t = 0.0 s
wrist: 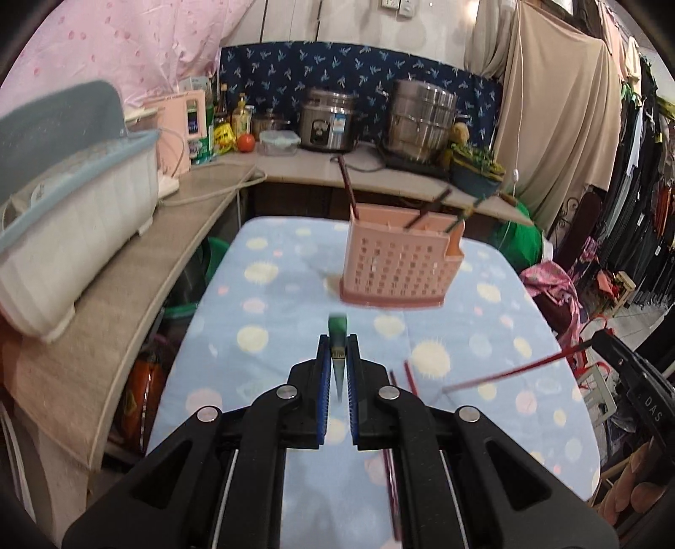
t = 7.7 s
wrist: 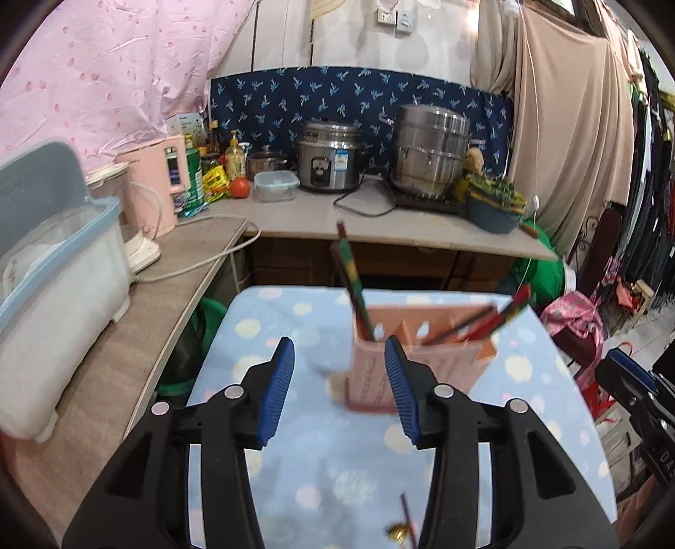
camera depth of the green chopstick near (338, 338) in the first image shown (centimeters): 11.0
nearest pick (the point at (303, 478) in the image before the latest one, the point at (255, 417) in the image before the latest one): point at (255, 417) in the image before the latest one
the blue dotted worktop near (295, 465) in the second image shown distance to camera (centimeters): 24.9
